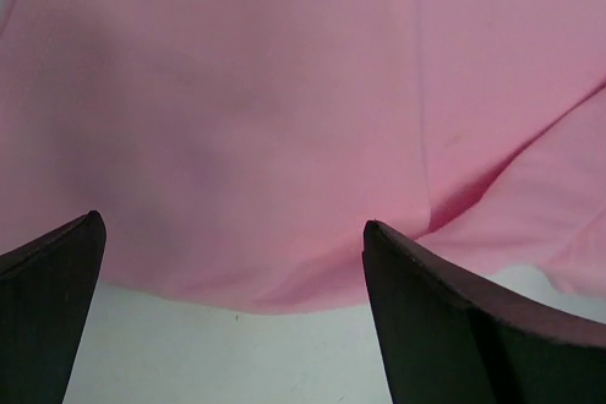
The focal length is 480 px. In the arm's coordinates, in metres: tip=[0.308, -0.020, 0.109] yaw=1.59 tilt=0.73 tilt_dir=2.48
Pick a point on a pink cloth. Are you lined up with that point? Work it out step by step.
Pink cloth: pixel (247, 65)
Going straight down, the gripper lands at: (138, 148)
Gap right in the picture ≈ 0.058 m
Gap up in the picture ≈ 0.037 m
Picture right, in the arm's axes = (cos(yaw), sin(yaw)) = (cos(1.59), sin(1.59)) = (-0.019, 1.000)
Picture up, in the arm's axes = (-sin(yaw), cos(yaw)) = (-1.000, -0.019)
Move = gap right × picture right + gap up × picture up = 0.058 × (-0.019, 1.000) + 0.037 × (-1.000, -0.019) = (-0.038, 0.057) m
Target = tip + move = (0.308, -0.020) + (-0.038, 0.057) = (0.270, 0.037) m
Distance to move = √((-0.038)² + 0.057²) = 0.069 m
Lined up (within 0.02 m)? 0.069 ≥ 0.02, so no
